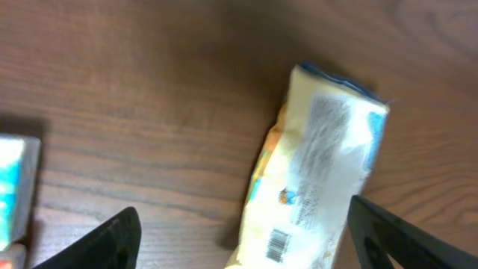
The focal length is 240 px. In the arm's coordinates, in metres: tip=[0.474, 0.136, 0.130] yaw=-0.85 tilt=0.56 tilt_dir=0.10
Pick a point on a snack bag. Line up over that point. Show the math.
Snack bag: at (317, 154)
Going straight down, the gripper lands at: (187, 173)
Offset right in the picture ~ 0.113 m
Offset up in the picture ~ 0.018 m
Picture right, in the arm's axes = (cos(yaw), sin(yaw)) = (cos(-0.85), sin(-0.85)) = (0.660, -0.751)
Picture up, in the arm's axes = (-sin(yaw), cos(yaw)) = (0.751, 0.660)
Move = offset right * picture right + offset up * picture up = 0.113 * (0.660, -0.751) + 0.018 * (0.751, 0.660) = (0.088, -0.073) m
Target = tip + move = (0.474, 0.136) + (0.088, -0.073) = (0.562, 0.063) m
Distance to move = sqrt(0.088**2 + (-0.073)**2) = 0.114 m
Lined up already (within 0.02 m)? 0.114 >= 0.02, so no
